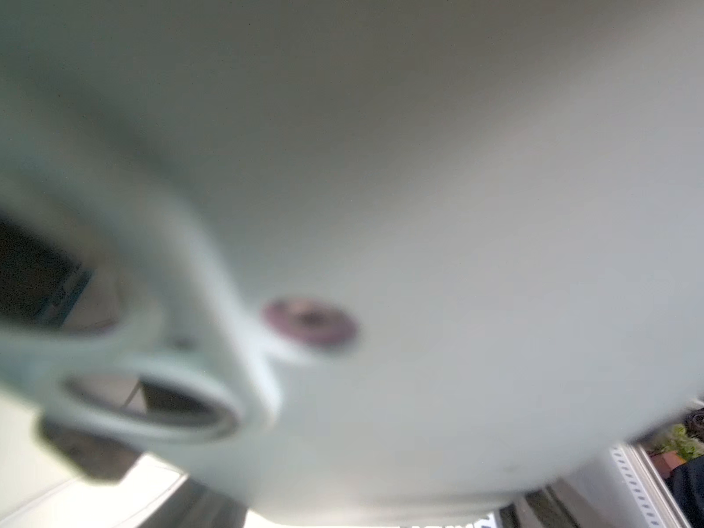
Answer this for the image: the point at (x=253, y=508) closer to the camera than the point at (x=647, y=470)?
yes
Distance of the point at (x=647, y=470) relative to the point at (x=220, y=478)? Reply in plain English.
Estimated: 0.869 metres.
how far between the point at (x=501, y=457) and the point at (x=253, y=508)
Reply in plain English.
Best guess: 0.059 metres.
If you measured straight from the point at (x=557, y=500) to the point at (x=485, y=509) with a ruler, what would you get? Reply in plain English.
They're about 0.019 metres apart.
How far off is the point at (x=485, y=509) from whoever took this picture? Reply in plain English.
About 0.072 metres from the camera.
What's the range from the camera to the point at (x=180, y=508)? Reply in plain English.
It's about 0.064 metres away.
